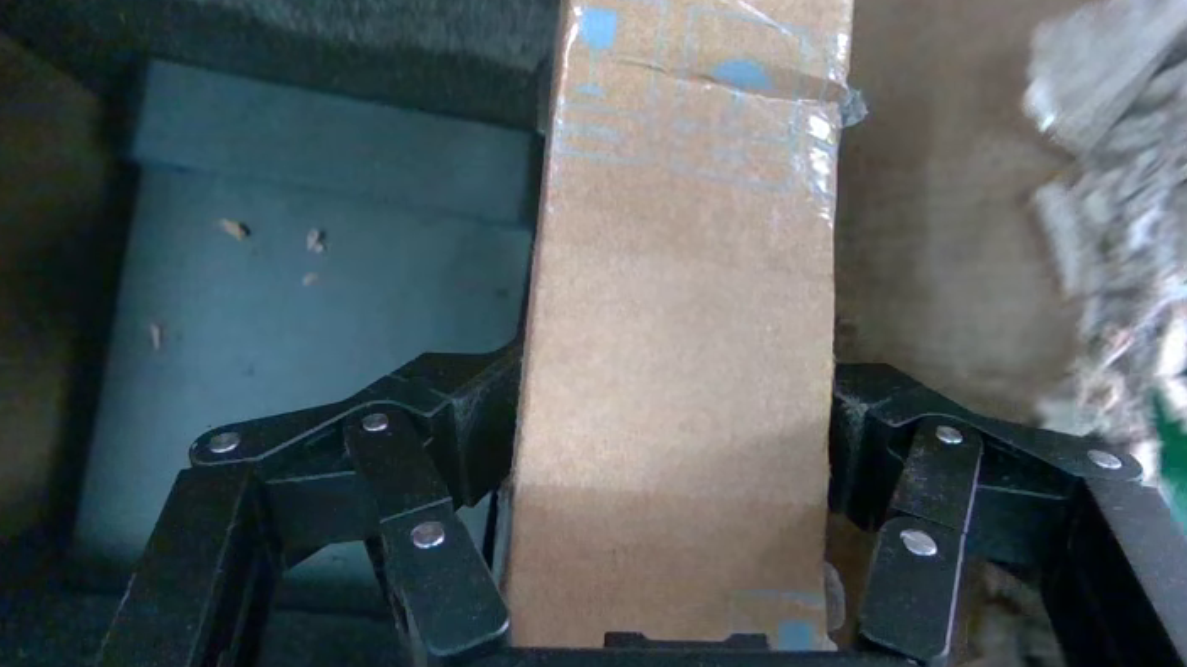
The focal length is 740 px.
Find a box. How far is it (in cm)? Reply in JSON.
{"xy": [669, 461], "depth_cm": 11.8}
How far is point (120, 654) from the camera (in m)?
0.072
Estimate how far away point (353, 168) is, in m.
0.322
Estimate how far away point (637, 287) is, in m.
0.119
